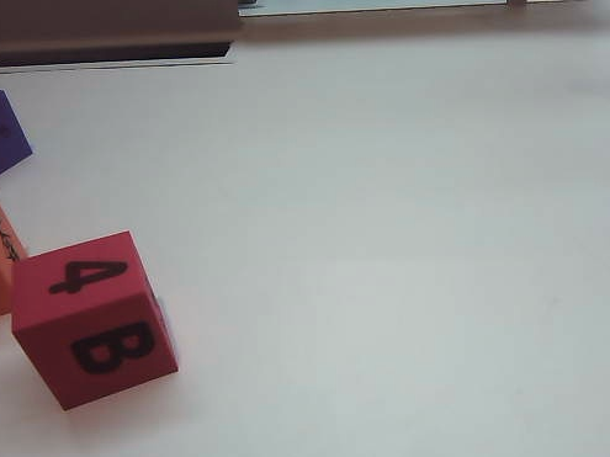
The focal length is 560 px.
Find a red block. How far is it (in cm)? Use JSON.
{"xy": [89, 327], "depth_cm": 23.1}
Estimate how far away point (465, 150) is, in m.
0.41
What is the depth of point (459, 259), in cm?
31.7
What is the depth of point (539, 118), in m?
0.44
